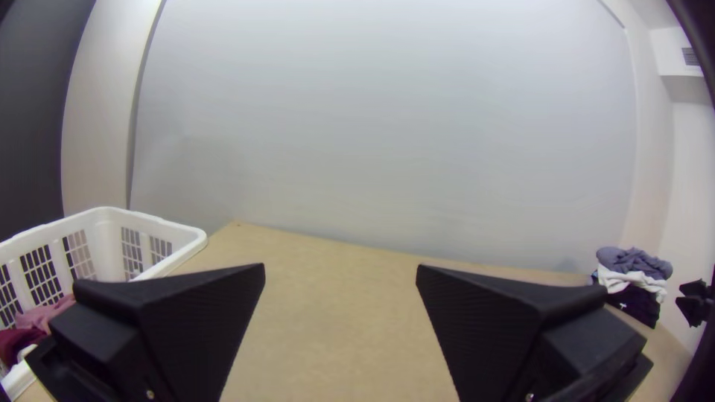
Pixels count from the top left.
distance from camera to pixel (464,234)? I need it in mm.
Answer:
582 mm
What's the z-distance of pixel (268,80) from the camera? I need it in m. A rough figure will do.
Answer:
0.51 m
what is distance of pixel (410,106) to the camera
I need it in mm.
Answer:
522 mm
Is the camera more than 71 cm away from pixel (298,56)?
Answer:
No
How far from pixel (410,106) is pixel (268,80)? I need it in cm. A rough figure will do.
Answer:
32 cm
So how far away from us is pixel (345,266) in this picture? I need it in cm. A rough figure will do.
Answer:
44 cm
